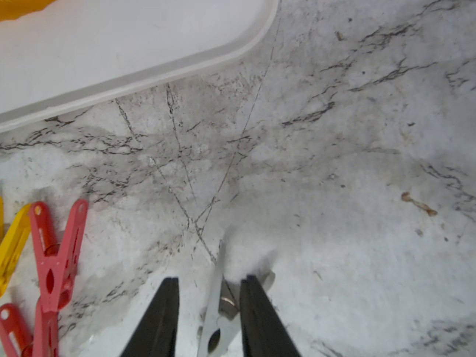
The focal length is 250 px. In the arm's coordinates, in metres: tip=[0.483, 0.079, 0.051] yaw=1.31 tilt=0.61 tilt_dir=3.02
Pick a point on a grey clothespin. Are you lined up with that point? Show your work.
Grey clothespin: at (218, 324)
Spot straight below the gripper: (217, 263)
Offset right in the image ≈ 0.000 m
Offset up in the image ≈ -0.029 m
Image right, in the arm's axes = (cos(yaw), sin(yaw)) = (cos(1.31), sin(1.31)) = (0.258, 0.966)
Image up, in the arm's axes = (-sin(yaw), cos(yaw)) = (-0.966, 0.258)
Move = offset right × image right + offset up × image up = 0.000 × (0.258, 0.966) + (-0.029) × (-0.966, 0.258) = (0.028, -0.007) m
Target = tip + move = (0.483, 0.079) + (0.028, -0.007) = (0.511, 0.072) m
Distance to move = √(0.028² + (-0.007)²) = 0.029 m
Lined up (within 0.02 m)? 0.029 ≥ 0.02, so no
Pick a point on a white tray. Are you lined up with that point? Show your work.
White tray: at (132, 53)
Spot straight below the gripper: (217, 263)
Offset right in the image ≈ -0.051 m
Offset up in the image ≈ 0.112 m
Image right, in the arm's axes = (cos(yaw), sin(yaw)) = (cos(1.31), sin(1.31)) = (0.258, 0.966)
Image up, in the arm's axes = (-sin(yaw), cos(yaw)) = (-0.966, 0.258)
Move = offset right × image right + offset up × image up = -0.051 × (0.258, 0.966) + 0.112 × (-0.966, 0.258) = (-0.121, -0.020) m
Target = tip + move = (0.483, 0.079) + (-0.121, -0.020) = (0.362, 0.059) m
Distance to move = √((-0.121)² + (-0.020)²) = 0.123 m
Lined up (within 0.02 m)? 0.123 ≥ 0.02, so no
